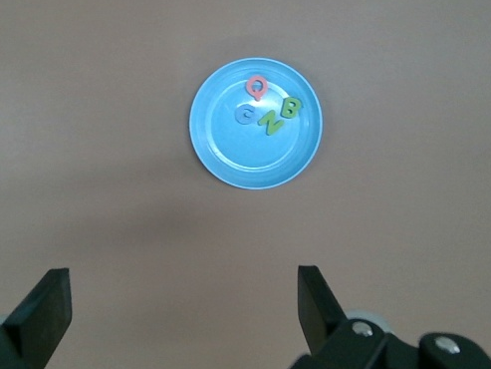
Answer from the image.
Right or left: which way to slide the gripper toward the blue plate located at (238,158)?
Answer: Right.
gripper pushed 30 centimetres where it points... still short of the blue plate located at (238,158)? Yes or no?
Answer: Yes.
